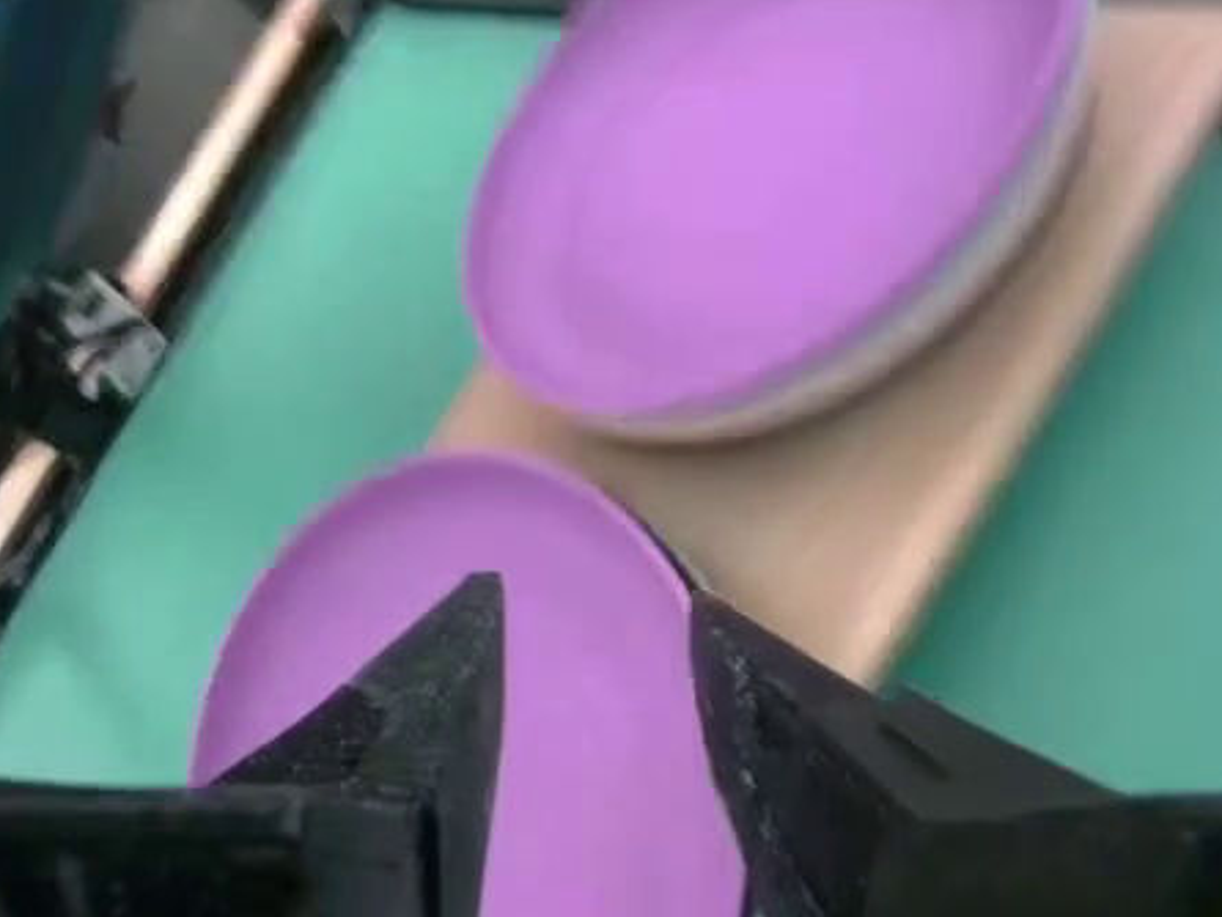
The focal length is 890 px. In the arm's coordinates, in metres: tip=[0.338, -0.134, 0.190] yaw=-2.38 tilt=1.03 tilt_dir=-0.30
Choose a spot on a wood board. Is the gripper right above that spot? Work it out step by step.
Wood board: pixel (819, 514)
Where the gripper would land: (988, 777)
Gap right in the image ≈ -0.019 m
Gap up in the image ≈ 0.070 m
Image right, in the arm's axes = (cos(yaw), sin(yaw)) = (cos(-2.38), sin(-2.38)) = (-0.724, -0.690)
Image up, in the arm's axes = (-sin(yaw), cos(yaw)) = (0.690, -0.724)
Move = gap right * image right + gap up * image up = -0.019 * (-0.724, -0.690) + 0.070 * (0.690, -0.724) = (0.062, -0.038) m
Target = tip + move = (0.338, -0.134) + (0.062, -0.038) = (0.400, -0.172) m
Length of the move = sqrt(0.062^2 + (-0.038)^2) = 0.073 m
Lined up (within 0.02 m)? 0.073 >= 0.02, so no
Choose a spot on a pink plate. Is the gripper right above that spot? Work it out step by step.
Pink plate: pixel (778, 127)
Where the gripper would land: (988, 777)
Gap right in the image ≈ -0.001 m
Gap up in the image ≈ 0.192 m
Image right, in the arm's axes = (cos(yaw), sin(yaw)) = (cos(-2.38), sin(-2.38)) = (-0.724, -0.690)
Image up, in the arm's axes = (-sin(yaw), cos(yaw)) = (0.690, -0.724)
Move = gap right * image right + gap up * image up = -0.001 * (-0.724, -0.690) + 0.192 * (0.690, -0.724) = (0.133, -0.138) m
Target = tip + move = (0.338, -0.134) + (0.133, -0.138) = (0.471, -0.272) m
Length of the move = sqrt(0.133^2 + (-0.138)^2) = 0.192 m
Lined up (within 0.02 m)? 0.192 >= 0.02, so no
